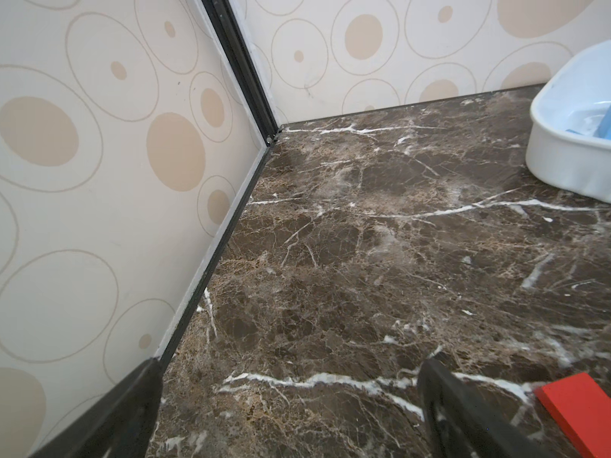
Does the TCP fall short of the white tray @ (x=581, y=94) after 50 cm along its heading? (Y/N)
N
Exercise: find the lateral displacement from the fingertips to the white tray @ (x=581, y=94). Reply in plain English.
About 31.6 cm to the right, I think.
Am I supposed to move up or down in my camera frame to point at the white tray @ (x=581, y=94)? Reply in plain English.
Up, in the camera frame.
